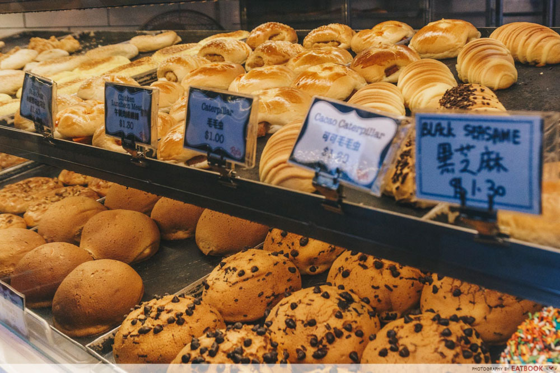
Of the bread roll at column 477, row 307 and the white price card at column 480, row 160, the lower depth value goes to the white price card.
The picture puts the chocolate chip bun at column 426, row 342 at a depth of 62.0 cm.
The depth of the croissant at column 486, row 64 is 87.1 cm.
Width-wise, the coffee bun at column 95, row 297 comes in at 10.1 cm.
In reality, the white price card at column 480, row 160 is 8.4 cm wide.
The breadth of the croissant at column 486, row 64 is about 7.3 cm.
